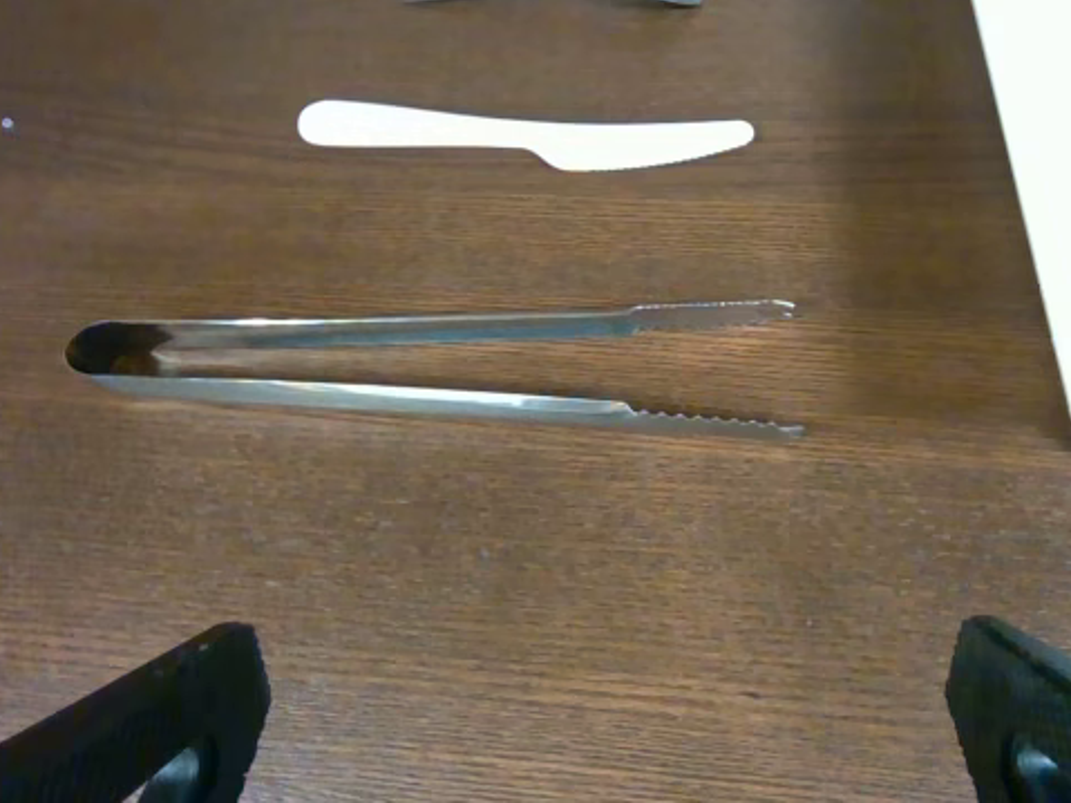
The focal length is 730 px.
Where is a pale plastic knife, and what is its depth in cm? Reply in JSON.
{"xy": [582, 146], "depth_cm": 26.7}
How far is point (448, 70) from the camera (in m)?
0.294
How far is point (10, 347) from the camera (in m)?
0.253
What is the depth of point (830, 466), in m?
0.203
